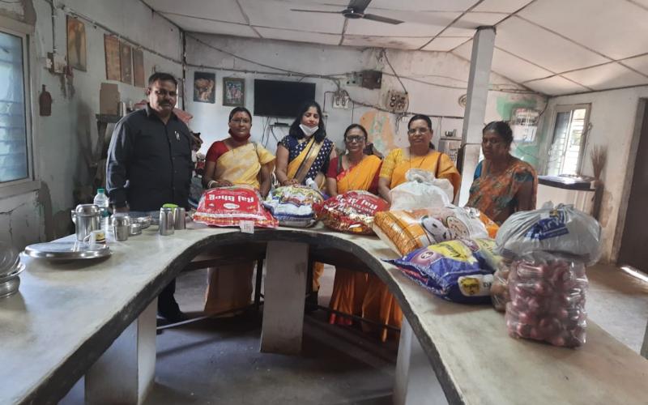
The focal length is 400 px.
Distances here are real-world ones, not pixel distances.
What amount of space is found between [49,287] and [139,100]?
352 centimetres

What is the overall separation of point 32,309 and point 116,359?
1.10 meters

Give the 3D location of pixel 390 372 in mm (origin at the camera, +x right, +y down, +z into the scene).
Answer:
(424, 1089, 2537)

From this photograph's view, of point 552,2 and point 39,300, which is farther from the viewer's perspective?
point 552,2

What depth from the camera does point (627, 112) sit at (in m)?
4.89

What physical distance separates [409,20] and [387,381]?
3.79 meters

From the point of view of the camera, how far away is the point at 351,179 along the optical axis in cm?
279

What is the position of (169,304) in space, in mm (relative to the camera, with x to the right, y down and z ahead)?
(-1122, 739, 2875)

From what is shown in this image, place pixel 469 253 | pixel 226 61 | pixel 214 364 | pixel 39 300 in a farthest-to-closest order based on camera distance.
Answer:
pixel 226 61
pixel 214 364
pixel 469 253
pixel 39 300

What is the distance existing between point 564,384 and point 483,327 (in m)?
0.26

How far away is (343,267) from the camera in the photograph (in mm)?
2711

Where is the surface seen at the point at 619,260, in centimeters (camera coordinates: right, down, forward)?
(379, 74, 508)

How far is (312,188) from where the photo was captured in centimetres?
241

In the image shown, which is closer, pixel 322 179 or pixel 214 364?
pixel 214 364

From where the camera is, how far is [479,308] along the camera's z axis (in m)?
1.23

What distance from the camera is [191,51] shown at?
5867mm

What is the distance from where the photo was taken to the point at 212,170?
9.44 ft

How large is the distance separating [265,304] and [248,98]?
166 inches

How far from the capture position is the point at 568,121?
6020mm

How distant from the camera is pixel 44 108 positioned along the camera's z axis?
107 inches

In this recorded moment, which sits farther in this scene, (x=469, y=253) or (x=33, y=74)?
(x=33, y=74)

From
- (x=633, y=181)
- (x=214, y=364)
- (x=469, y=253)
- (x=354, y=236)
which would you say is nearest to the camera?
(x=469, y=253)

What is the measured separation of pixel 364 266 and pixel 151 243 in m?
1.36
